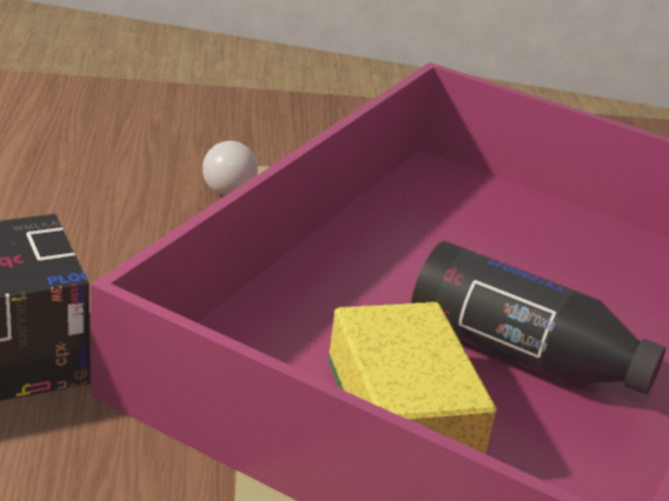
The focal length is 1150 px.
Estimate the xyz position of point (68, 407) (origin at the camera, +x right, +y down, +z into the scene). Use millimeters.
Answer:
(-144, 85, 622)

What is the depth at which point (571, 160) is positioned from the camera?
2.827 ft

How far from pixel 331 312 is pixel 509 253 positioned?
0.154m

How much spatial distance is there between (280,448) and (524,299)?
0.595 ft

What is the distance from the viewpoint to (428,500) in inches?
21.00

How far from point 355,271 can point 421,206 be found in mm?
108

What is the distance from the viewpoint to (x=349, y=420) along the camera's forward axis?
538 millimetres

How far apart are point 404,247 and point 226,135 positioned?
203mm

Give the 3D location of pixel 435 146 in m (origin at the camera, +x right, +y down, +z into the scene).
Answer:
(0.081, -0.083, 0.917)

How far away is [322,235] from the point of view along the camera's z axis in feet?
2.612

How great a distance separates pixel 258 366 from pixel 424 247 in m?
0.270

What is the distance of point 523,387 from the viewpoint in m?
0.675

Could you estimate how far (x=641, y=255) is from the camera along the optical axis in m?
0.820

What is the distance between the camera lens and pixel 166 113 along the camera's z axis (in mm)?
939

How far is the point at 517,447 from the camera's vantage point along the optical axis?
629 mm

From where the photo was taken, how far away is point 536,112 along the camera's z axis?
2.820 feet

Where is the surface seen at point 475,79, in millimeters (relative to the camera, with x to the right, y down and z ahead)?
(107, -131, 876)

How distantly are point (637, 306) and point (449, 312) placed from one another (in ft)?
0.513
